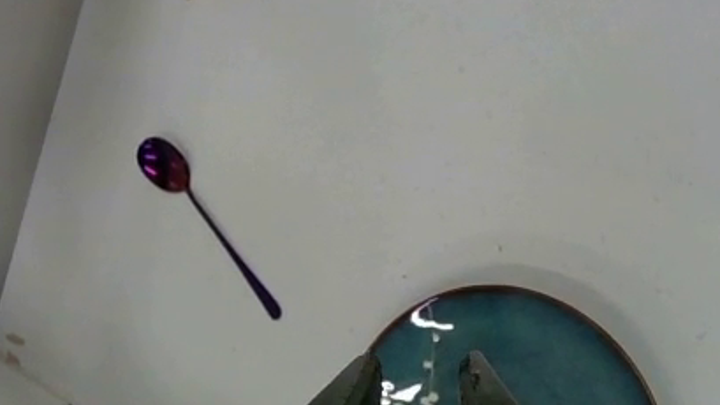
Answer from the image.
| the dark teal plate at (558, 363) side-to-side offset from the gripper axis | 7.2 centimeters right |
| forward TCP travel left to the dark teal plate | 13.6 centimeters |
